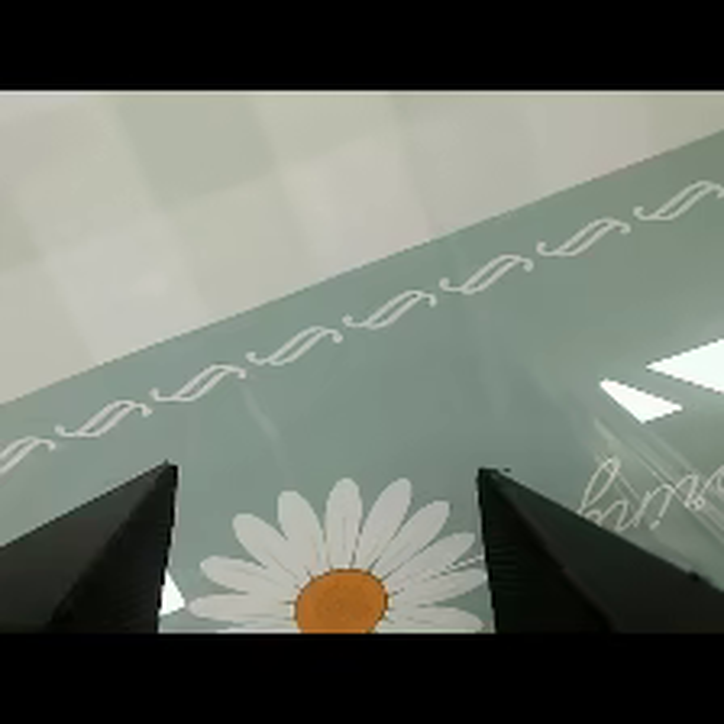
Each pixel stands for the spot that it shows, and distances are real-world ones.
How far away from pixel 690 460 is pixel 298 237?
181 millimetres

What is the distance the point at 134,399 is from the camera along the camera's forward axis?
261 millimetres

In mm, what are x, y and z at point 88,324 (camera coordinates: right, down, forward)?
(-79, -16, 249)

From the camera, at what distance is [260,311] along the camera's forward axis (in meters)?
0.26

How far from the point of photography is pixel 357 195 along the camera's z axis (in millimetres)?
245

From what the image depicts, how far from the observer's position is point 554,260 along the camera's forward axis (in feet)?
0.87

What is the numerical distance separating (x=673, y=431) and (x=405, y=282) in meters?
0.13

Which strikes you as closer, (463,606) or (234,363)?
(234,363)

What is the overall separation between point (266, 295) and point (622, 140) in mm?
126

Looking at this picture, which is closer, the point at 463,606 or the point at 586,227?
the point at 586,227

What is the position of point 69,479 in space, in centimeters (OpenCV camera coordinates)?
(-9.3, 3.7, 27.0)

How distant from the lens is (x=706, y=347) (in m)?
0.29

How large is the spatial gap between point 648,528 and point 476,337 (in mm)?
119

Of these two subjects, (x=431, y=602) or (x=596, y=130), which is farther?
(x=431, y=602)

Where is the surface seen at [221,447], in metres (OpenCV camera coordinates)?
(-0.041, 0.026, 0.274)

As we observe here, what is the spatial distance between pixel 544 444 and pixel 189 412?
0.13 metres

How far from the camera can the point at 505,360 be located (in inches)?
10.91

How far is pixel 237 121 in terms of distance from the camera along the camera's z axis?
0.755ft

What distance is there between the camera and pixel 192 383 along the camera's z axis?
26.2 centimetres

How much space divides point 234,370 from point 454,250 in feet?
0.27

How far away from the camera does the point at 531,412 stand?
28.8 centimetres
